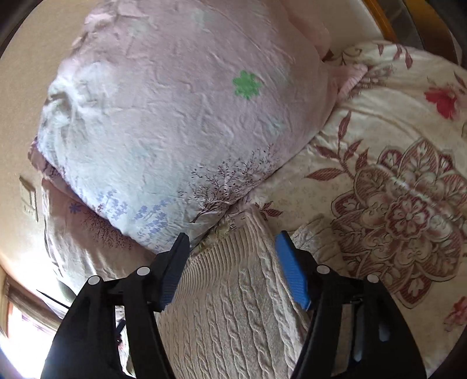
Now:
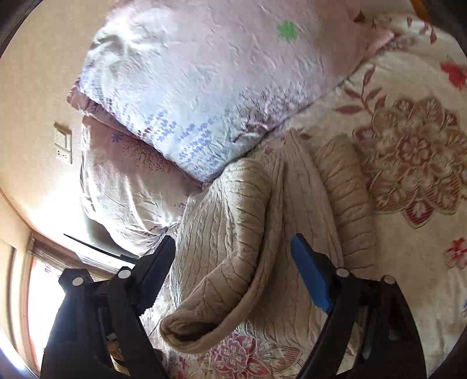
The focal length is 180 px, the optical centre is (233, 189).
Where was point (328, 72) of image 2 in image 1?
[298, 131]
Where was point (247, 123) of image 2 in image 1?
[205, 202]
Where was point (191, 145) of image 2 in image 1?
[147, 226]
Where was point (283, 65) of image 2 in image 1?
[243, 131]
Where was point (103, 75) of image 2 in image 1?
[55, 137]
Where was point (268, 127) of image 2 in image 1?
[231, 202]
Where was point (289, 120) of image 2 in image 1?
[255, 191]
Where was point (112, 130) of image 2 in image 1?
[69, 199]
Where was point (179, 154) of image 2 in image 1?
[136, 234]
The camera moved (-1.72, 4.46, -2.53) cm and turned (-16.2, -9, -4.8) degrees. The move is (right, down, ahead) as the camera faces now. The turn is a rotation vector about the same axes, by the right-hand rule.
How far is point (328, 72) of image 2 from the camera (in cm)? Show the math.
Same point in image 1: (298, 131)
Lens distortion: too large to triangulate
Depth ≈ 16.2 cm
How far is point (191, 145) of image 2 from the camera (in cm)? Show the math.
Same point in image 1: (147, 226)
Lens distortion: too large to triangulate
Depth ≈ 27.4 cm
